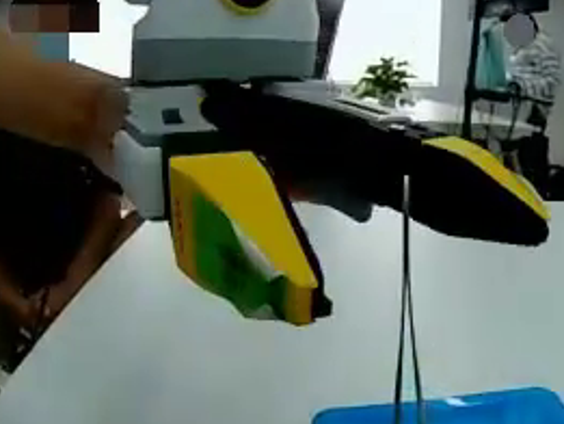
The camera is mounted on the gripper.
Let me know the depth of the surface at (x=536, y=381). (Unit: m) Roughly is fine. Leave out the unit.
0.26
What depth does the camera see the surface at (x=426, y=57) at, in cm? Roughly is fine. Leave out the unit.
402
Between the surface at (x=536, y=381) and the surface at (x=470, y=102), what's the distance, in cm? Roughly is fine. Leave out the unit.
167
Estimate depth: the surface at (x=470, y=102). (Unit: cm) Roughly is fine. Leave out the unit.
172
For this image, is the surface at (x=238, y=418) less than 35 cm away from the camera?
yes
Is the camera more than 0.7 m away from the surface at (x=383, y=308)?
no
